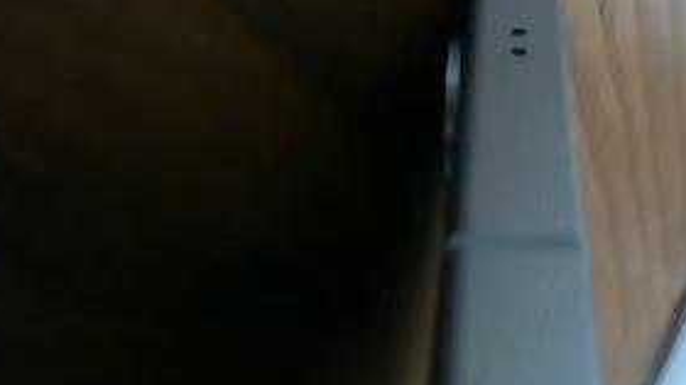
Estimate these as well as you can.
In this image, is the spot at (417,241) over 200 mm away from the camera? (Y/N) N
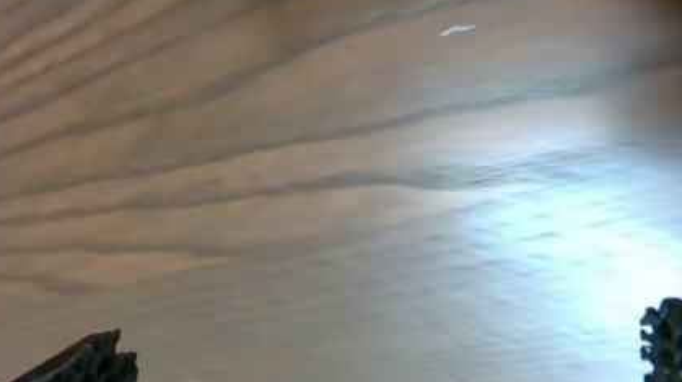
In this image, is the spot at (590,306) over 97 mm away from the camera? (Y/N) Y
